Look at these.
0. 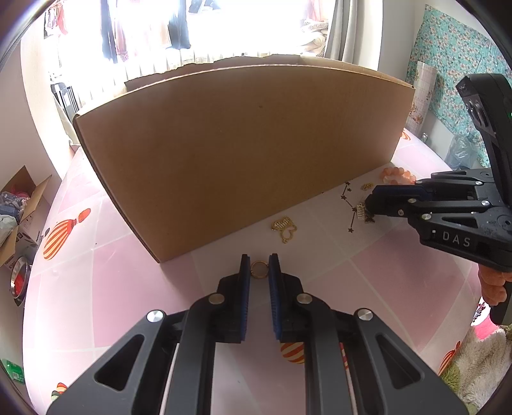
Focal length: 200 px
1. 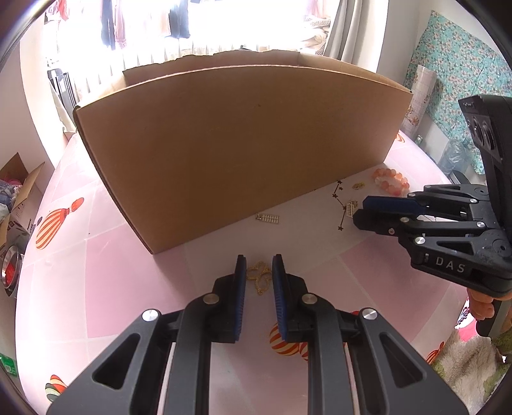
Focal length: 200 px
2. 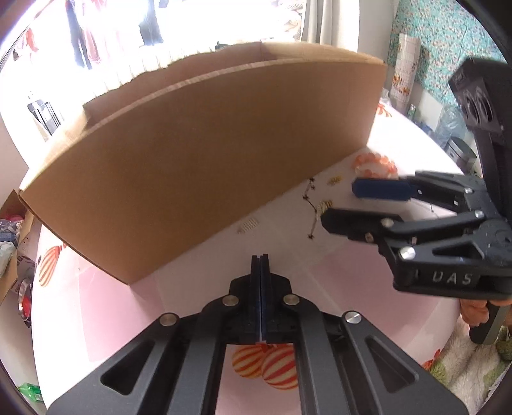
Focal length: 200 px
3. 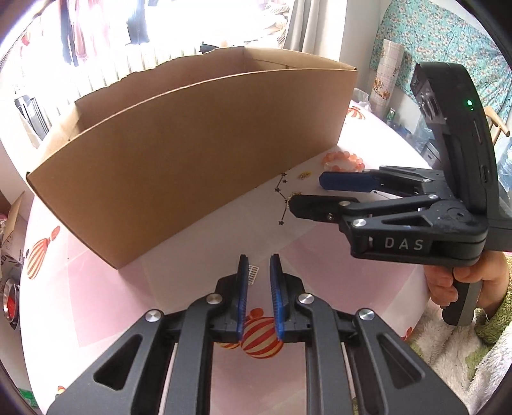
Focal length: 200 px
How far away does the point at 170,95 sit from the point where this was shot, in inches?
Roughly 3.3 inches from the viewpoint.

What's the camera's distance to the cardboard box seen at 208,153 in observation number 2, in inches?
About 4.3 inches.

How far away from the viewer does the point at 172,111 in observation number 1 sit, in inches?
Roughly 2.9 inches from the viewpoint.

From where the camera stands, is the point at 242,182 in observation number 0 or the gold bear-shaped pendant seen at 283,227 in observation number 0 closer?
The point at 242,182 in observation number 0 sits closer.

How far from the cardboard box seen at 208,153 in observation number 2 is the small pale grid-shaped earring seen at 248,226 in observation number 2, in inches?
Roughly 3.3 inches in a straight line.

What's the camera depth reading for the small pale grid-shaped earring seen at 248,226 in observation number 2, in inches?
The camera is 6.9 inches from the small pale grid-shaped earring seen at 248,226 in observation number 2.

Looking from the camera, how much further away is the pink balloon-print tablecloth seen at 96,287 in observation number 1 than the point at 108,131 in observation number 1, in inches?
Depth difference is 2.2 inches.

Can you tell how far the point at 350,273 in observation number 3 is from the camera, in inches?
It's about 5.9 inches away.

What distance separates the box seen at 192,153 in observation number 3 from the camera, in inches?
Its depth is about 4.9 inches.

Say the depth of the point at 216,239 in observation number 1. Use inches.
It's about 6.1 inches away.

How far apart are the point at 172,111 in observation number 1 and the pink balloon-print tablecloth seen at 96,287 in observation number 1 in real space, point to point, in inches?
approx 5.9 inches

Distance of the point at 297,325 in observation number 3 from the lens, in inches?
It's about 2.8 inches away.

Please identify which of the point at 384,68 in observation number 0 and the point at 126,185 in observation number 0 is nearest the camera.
The point at 126,185 in observation number 0 is closer to the camera.

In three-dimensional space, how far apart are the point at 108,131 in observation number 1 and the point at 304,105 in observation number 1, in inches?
That's roughly 4.2 inches.

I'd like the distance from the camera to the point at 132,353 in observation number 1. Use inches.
Around 2.0 inches.

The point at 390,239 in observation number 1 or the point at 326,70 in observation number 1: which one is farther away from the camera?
I'd go with the point at 390,239 in observation number 1.

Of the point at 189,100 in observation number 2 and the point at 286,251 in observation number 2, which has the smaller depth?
The point at 189,100 in observation number 2, I think.

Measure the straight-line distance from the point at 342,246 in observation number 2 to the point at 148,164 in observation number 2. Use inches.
Approximately 6.1 inches.

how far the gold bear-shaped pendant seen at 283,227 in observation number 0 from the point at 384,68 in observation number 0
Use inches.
I'd say 66.7 inches.

